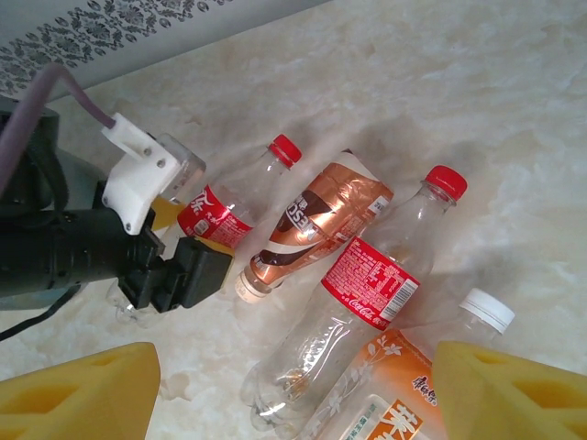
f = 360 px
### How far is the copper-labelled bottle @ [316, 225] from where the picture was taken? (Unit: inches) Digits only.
11.4

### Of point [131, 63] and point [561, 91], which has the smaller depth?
point [561, 91]

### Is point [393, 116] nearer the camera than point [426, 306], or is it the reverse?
point [426, 306]

